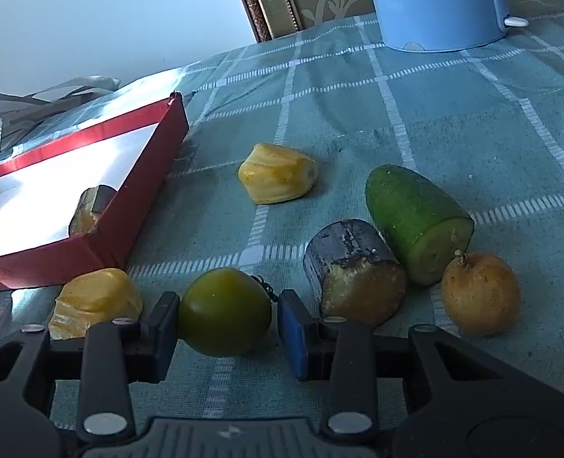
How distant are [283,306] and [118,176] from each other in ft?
0.87

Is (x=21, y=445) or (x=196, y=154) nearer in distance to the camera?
(x=21, y=445)

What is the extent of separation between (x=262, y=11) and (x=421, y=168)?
523 millimetres

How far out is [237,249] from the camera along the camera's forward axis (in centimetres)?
22.0

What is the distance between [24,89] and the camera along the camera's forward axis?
2.696 ft

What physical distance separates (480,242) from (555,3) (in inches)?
18.32

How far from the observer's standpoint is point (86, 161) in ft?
1.25

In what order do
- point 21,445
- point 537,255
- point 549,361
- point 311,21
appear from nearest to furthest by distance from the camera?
point 21,445 < point 549,361 < point 537,255 < point 311,21

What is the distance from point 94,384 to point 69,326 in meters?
0.13

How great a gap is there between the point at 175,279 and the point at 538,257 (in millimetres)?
177

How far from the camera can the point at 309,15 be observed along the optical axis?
63.3 centimetres

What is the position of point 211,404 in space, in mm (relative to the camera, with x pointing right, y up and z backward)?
(-25, -67, -148)

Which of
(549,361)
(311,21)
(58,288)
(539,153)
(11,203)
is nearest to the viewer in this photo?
(549,361)

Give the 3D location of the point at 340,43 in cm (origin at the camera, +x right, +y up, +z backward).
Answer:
(7.3, 21.6, -45.4)

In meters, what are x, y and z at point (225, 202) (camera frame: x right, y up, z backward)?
(-0.035, 0.016, -0.260)

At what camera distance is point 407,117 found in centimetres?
27.8

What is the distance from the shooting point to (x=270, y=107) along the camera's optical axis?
367 millimetres

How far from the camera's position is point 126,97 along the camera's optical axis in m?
0.58

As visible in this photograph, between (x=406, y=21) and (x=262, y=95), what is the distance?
16.7 centimetres

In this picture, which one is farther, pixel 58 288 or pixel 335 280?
pixel 58 288

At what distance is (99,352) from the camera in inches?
3.04

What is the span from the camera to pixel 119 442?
2.08 inches

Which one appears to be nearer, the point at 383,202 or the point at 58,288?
the point at 383,202
